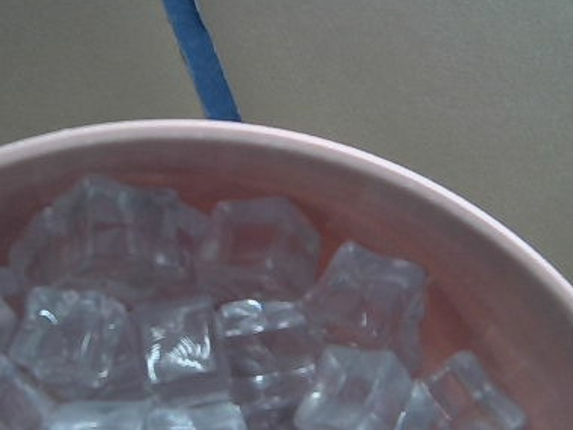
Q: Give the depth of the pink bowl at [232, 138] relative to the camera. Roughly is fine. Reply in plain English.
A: The distance between the lens and the pink bowl at [232, 138] is 12 centimetres.
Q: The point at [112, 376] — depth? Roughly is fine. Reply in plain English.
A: The point at [112, 376] appears at a camera distance of 17 centimetres.
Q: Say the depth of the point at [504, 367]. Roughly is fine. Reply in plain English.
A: The camera sees the point at [504, 367] at a depth of 18 centimetres.
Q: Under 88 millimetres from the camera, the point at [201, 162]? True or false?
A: False.
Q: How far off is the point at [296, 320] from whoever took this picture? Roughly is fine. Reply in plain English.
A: In this image, the depth of the point at [296, 320] is roughly 17 centimetres.
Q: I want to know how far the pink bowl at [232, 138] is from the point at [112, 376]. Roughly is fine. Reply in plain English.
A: The straight-line distance between the pink bowl at [232, 138] and the point at [112, 376] is 7 centimetres.
